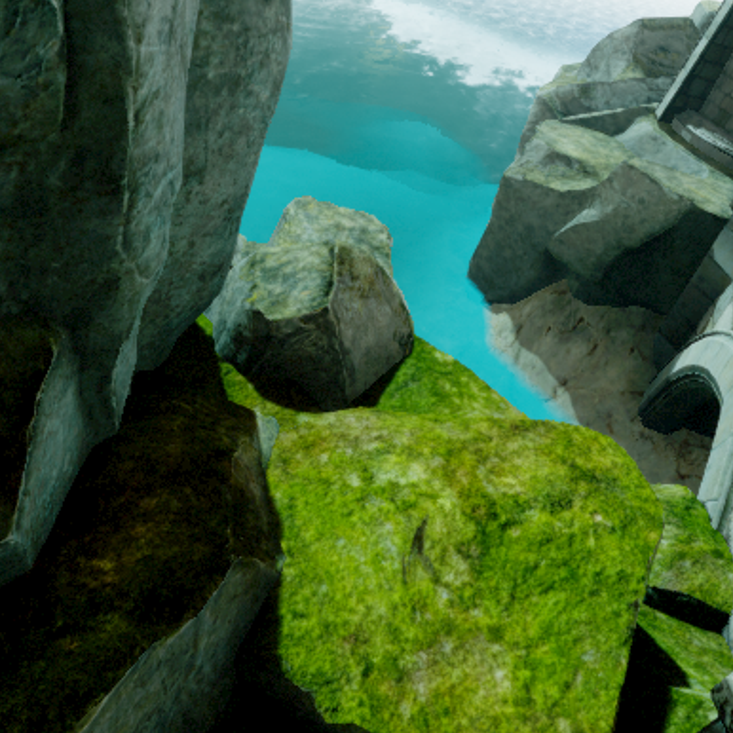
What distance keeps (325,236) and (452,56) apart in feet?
247

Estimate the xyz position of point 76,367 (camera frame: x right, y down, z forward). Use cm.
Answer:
(-153, -1, 320)

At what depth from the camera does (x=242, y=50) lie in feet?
13.7

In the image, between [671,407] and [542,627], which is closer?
[542,627]

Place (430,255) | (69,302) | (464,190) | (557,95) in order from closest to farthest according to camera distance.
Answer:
(69,302)
(557,95)
(430,255)
(464,190)

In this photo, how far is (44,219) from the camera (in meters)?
2.47

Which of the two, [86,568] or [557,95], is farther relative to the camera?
[557,95]

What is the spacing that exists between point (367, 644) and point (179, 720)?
108 centimetres

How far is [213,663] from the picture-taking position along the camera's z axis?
356 cm

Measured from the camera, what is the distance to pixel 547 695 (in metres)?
4.08

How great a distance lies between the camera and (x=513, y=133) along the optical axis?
5568cm

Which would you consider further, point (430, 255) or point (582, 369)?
point (430, 255)

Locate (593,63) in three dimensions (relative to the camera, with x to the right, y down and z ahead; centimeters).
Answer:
(726, -973, 1838)

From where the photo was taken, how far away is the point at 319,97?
3686 centimetres

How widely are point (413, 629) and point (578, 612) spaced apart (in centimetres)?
114

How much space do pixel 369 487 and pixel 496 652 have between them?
1.29 metres

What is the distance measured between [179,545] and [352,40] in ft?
232

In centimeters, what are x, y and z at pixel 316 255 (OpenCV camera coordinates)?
(-51, -115, 604)

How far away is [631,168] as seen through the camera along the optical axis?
11.9 metres

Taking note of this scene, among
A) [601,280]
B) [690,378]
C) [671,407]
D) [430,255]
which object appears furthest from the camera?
[430,255]

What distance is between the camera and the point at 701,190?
11.8 meters

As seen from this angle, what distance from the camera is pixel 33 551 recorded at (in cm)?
312

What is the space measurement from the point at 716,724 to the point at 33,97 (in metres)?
4.89
